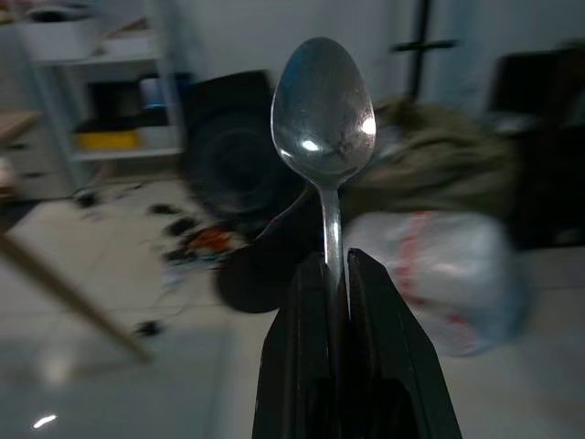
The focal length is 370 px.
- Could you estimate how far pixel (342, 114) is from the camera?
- 127mm.
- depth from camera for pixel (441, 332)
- 937mm.
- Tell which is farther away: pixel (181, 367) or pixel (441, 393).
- Pixel (181, 367).
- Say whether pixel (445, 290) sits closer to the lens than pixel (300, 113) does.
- No.
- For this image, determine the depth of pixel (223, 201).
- 952mm.
